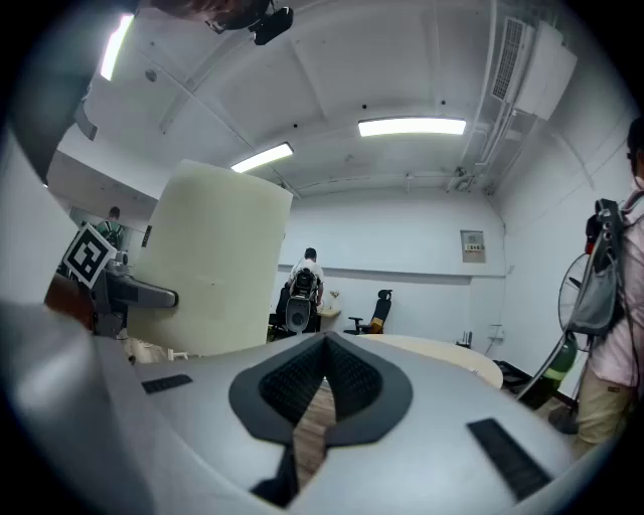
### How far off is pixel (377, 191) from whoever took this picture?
Its depth is about 104 inches.

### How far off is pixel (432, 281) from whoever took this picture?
Its depth is about 82 inches.

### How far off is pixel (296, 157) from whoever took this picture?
Its depth is about 94 inches.

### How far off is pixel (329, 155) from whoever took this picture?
Its depth is about 90 inches.

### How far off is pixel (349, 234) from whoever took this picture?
Its depth is about 106 inches.

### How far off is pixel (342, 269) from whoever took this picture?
Its depth is about 103 inches.

